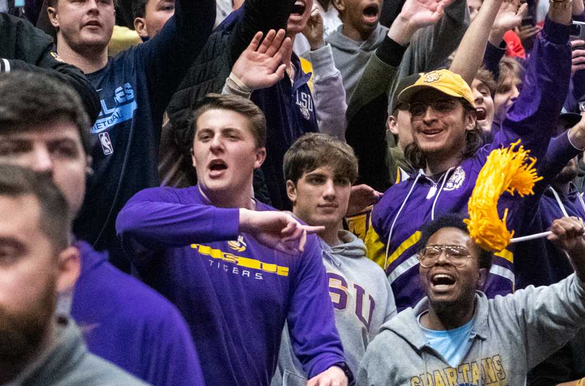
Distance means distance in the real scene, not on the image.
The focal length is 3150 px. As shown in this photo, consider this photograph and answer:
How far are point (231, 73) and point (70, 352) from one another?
5953mm

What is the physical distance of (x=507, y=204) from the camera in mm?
11124

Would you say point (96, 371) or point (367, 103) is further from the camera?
point (367, 103)

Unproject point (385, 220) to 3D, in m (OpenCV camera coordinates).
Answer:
(0.34, 0.10, 11.54)

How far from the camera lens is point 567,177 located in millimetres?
12894

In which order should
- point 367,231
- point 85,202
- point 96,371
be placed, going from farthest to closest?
point 367,231, point 85,202, point 96,371

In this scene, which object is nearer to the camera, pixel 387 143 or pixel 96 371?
pixel 96 371

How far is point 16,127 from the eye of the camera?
597cm

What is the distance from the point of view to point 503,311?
10.5 metres

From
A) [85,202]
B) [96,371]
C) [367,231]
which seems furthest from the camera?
[367,231]

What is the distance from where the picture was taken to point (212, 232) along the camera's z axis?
28.3ft

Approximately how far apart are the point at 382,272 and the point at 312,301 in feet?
5.71

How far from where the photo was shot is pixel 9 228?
16.4 ft

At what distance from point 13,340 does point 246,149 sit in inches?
180

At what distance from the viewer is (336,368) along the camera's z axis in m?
8.87

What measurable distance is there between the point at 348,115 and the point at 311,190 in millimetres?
2232

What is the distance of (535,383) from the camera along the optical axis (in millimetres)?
11549

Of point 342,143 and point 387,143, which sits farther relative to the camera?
point 387,143

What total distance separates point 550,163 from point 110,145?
7.00 ft

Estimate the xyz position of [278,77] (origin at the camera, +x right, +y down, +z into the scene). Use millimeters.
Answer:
(-46, -388, 10573)

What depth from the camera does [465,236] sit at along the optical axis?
1037cm

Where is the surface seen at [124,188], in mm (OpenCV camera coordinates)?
(-538, -14, 10084)

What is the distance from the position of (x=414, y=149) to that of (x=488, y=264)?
701mm
